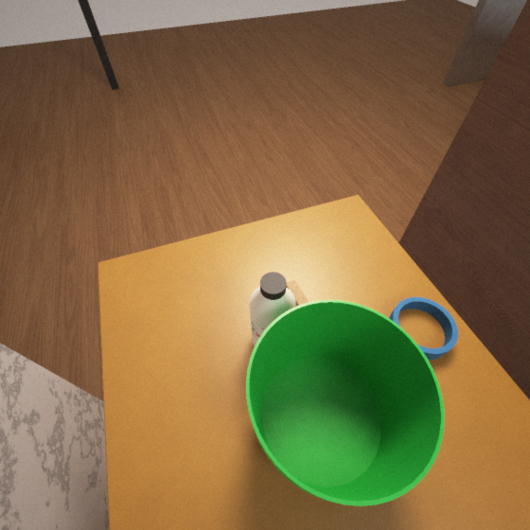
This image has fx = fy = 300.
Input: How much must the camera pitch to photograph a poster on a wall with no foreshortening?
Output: 53°.
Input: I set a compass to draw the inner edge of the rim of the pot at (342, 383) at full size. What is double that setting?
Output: 17.2 cm.
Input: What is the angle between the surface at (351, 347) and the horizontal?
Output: 84°.
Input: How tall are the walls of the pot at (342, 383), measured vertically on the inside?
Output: 13.7 cm.
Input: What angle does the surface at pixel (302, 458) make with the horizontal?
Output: 0°.
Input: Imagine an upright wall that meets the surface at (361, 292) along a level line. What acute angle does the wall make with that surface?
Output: 90°.
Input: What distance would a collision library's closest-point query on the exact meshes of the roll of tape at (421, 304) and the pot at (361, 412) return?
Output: 7.6 cm.
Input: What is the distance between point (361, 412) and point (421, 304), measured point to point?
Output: 19.6 cm.
